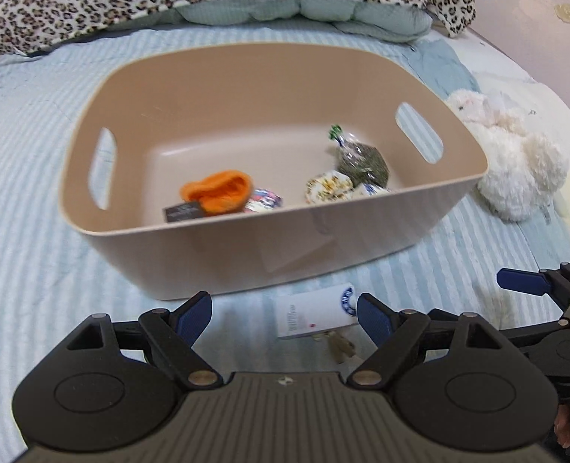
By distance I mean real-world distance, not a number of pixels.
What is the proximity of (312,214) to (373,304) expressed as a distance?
50 mm

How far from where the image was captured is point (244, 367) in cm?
18.3

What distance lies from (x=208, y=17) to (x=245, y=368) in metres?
0.694

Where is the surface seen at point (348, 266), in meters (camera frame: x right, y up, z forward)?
(0.052, -0.029, 0.227)

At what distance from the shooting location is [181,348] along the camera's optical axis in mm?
72

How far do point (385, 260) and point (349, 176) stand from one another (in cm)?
9.1

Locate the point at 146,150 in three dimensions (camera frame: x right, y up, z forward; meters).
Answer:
(-0.148, 0.086, 0.263)

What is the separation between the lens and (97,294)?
190mm

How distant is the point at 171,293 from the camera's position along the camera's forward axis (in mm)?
181

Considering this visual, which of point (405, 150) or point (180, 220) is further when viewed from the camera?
point (405, 150)

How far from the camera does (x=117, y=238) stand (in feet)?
0.345

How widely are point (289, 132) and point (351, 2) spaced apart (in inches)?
19.62

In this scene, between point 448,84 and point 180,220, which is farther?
point 448,84

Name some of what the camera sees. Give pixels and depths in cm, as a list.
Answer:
- small white box [315,316]: 18.4 cm
- tan plastic bin [359,229]: 16.0 cm

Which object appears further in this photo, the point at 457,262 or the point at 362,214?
the point at 457,262

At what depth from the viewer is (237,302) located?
0.207m

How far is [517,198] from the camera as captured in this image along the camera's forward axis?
0.865 feet

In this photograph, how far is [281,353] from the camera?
0.631ft
